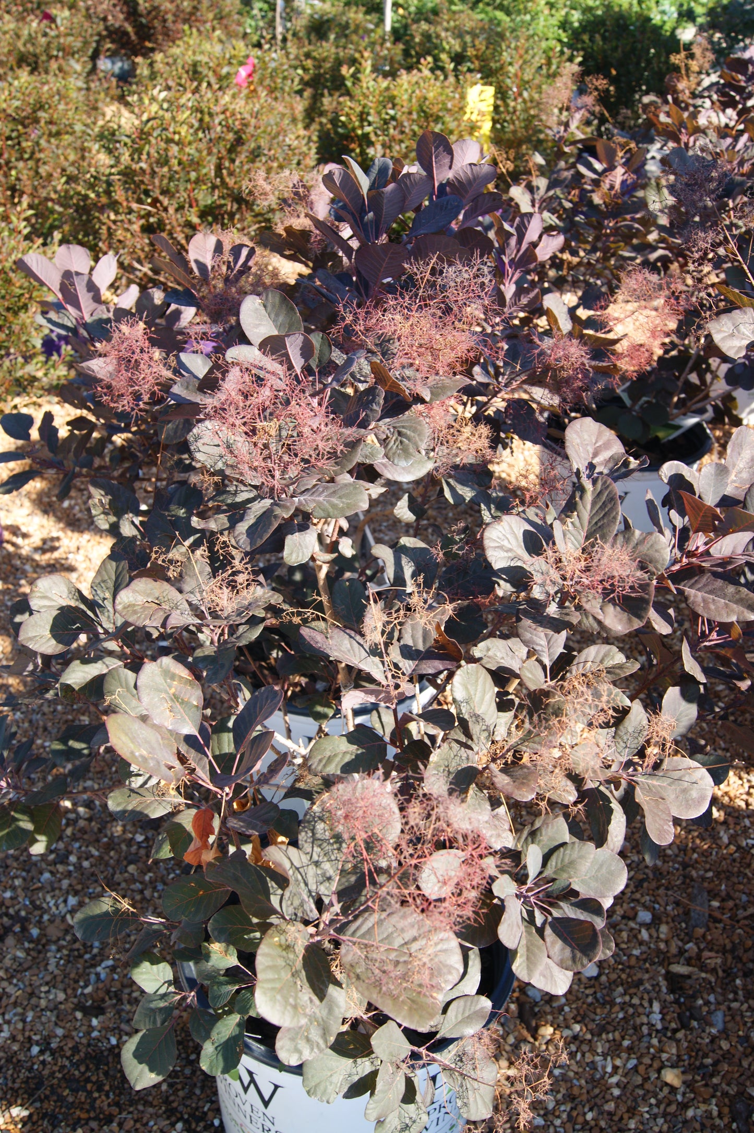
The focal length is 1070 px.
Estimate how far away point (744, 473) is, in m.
0.977
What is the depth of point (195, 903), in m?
0.890
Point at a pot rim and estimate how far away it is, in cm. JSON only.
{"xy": [298, 1070], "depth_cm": 92.2}
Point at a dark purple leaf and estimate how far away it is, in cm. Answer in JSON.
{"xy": [255, 714], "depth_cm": 88.9}
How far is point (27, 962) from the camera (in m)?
1.314
